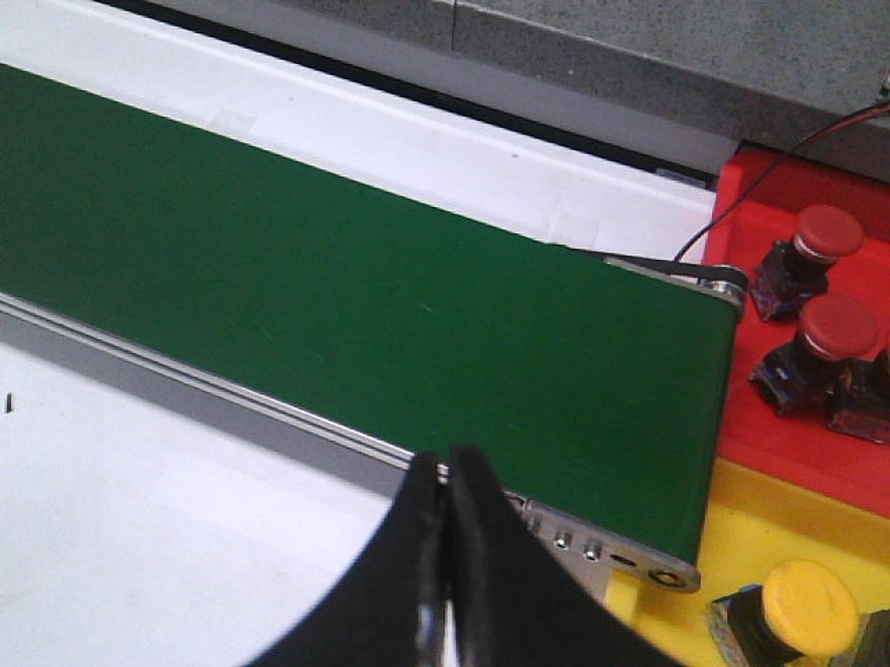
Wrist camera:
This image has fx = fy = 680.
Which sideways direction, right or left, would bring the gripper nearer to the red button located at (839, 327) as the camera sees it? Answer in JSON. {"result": "right"}
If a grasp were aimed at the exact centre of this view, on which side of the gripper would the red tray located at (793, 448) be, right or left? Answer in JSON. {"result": "right"}
